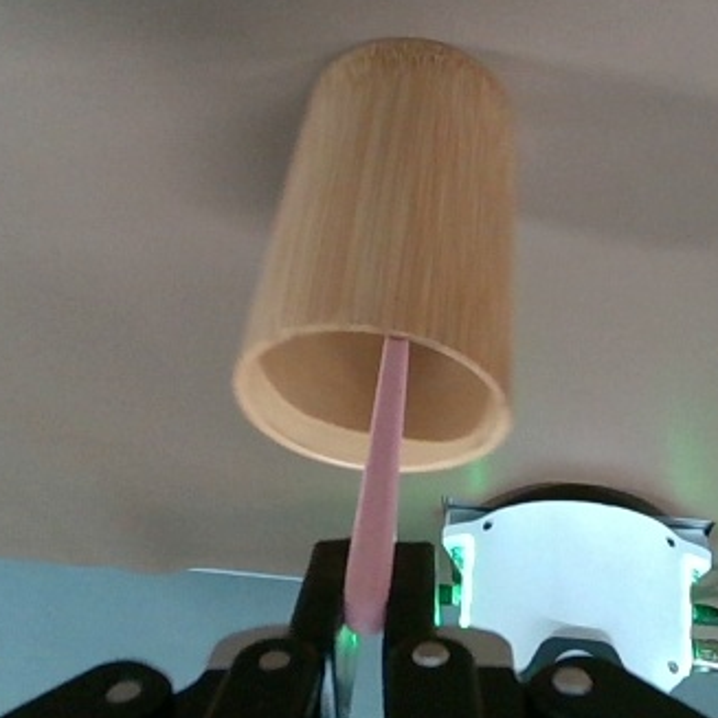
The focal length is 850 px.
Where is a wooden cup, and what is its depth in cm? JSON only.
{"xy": [394, 225], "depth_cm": 24.1}
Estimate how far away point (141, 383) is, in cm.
51.7
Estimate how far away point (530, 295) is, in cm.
40.5
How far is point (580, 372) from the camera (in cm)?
45.2
